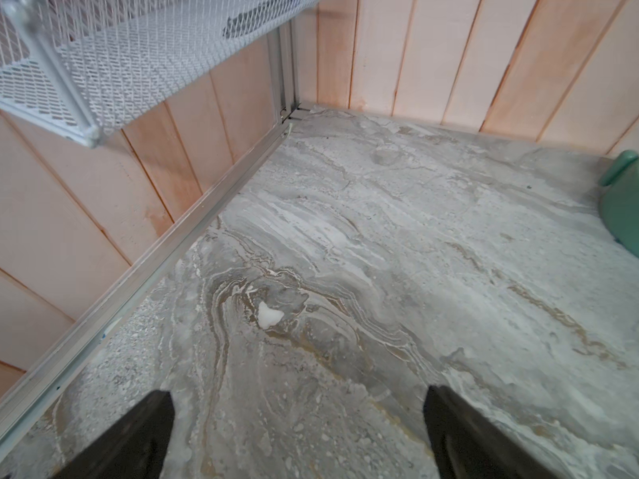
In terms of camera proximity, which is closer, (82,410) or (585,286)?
(82,410)

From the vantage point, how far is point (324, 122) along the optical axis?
0.386 meters

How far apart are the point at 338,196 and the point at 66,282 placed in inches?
10.04

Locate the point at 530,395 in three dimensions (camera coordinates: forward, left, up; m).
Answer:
(0.170, -0.126, -0.088)

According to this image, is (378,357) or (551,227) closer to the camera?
(378,357)

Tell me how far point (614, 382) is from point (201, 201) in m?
0.353

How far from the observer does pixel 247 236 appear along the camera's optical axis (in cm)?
25.5

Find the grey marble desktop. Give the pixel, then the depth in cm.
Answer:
(400, 248), 24.0 cm

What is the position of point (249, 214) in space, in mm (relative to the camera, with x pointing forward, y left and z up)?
(274, 73, 23)

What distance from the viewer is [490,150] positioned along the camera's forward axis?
330 millimetres

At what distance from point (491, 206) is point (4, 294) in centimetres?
41.4

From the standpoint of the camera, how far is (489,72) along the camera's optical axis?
0.332 metres

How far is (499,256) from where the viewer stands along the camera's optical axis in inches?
9.23

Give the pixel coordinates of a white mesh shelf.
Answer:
(89,62)

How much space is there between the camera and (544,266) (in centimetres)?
22.8

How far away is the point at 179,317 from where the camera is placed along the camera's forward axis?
0.659ft

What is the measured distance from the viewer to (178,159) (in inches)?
10.40

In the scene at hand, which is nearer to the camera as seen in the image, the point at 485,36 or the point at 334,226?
the point at 334,226
